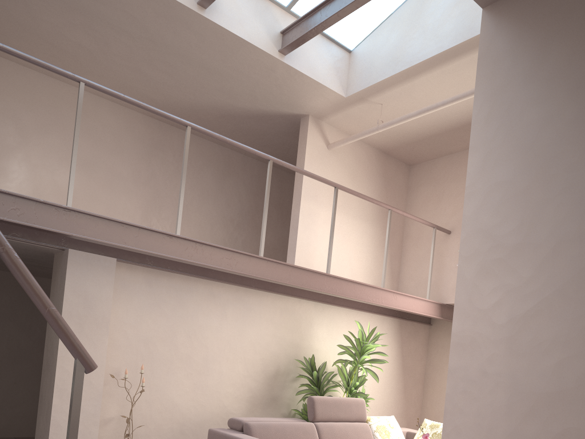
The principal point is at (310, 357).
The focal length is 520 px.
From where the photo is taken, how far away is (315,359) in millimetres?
6383

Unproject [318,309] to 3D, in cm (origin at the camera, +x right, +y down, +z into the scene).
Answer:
(10, -60, 637)

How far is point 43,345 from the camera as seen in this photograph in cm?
660

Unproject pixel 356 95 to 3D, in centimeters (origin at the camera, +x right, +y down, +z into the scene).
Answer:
(51, -289, 570)

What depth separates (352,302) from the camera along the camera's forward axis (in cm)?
672

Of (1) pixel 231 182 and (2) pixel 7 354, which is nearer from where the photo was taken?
(2) pixel 7 354

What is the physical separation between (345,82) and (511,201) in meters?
5.23

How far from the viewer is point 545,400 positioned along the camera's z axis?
115 cm

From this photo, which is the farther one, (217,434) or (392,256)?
(392,256)

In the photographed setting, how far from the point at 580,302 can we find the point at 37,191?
249 inches

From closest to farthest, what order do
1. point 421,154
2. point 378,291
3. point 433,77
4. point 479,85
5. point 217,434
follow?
1. point 479,85
2. point 217,434
3. point 433,77
4. point 378,291
5. point 421,154

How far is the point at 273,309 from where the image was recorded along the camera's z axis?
19.5 feet

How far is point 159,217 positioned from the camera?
22.6ft

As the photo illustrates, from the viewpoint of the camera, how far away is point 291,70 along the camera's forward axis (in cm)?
534

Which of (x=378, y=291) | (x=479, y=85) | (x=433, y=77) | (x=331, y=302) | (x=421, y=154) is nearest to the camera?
(x=479, y=85)

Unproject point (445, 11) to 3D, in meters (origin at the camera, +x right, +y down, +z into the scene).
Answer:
(1.25, -3.21, 4.80)

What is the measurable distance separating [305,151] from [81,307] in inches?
132

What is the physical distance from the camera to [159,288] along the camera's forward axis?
5036 mm

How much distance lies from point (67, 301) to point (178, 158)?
3.49 meters

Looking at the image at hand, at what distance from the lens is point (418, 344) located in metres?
7.67

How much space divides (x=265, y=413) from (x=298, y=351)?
845 millimetres

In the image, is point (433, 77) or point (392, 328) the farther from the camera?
point (392, 328)

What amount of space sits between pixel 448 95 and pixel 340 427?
146 inches
